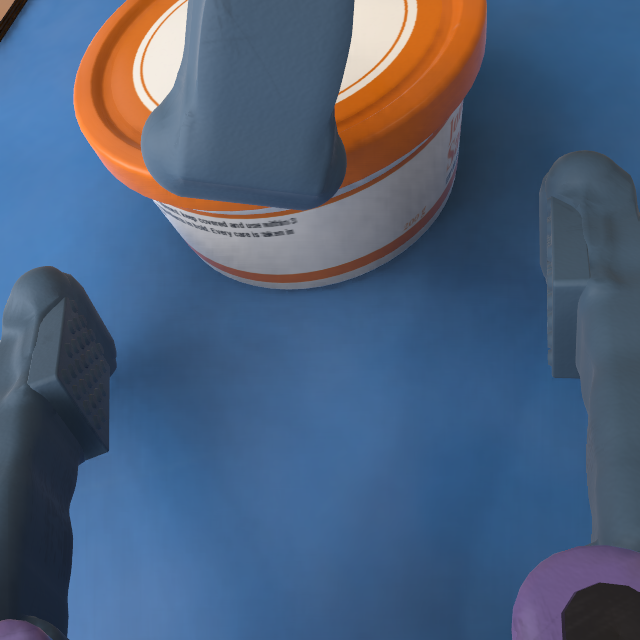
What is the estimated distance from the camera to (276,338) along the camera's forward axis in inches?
5.87

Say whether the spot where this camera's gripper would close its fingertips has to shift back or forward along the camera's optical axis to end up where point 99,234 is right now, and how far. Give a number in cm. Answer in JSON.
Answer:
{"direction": "forward", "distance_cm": 4.8}

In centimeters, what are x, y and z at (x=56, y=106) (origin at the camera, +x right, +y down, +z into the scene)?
(-10.1, -8.2, 22.7)

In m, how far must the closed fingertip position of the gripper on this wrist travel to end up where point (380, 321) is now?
0.02

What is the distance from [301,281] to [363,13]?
6.4cm

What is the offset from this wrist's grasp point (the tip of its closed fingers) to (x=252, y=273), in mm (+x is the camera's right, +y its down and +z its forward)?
(-14, 1, 15)

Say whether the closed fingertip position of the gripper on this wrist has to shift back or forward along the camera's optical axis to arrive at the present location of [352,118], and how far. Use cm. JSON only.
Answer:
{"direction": "back", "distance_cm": 1.9}

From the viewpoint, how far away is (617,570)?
5.6cm

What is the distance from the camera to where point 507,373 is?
13.1 centimetres

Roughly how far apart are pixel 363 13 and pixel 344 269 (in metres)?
0.06

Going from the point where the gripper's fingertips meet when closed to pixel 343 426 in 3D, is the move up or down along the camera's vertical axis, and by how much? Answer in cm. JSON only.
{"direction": "down", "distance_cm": 3.7}

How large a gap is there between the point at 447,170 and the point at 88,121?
8.5cm

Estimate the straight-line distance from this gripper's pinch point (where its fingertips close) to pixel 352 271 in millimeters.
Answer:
18

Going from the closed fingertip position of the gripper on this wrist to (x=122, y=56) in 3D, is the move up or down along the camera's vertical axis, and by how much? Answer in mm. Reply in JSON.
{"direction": "up", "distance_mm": 52}

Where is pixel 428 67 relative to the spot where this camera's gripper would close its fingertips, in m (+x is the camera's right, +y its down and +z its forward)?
(0.025, -0.038, -0.016)

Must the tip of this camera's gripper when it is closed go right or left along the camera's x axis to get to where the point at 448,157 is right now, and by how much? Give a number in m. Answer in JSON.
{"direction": "right", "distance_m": 0.034}

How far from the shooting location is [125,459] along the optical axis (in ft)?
0.46

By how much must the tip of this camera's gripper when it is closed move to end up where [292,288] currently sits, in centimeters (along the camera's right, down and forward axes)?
(-0.4, 0.4, 1.9)

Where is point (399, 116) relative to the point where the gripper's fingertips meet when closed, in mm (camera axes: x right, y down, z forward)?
(18, -26, -24)

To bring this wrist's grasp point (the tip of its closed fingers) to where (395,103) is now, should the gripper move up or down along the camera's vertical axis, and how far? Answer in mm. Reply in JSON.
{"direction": "up", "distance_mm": 29}
